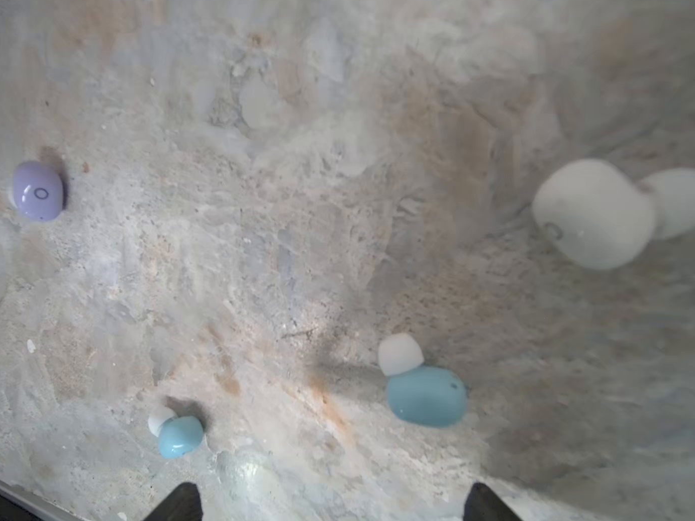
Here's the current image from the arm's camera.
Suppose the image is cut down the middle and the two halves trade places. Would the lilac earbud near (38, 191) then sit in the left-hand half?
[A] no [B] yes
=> A
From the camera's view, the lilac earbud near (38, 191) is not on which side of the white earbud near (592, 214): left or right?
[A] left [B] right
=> B
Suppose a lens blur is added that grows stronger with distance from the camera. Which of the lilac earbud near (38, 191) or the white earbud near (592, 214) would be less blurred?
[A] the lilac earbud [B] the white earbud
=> B
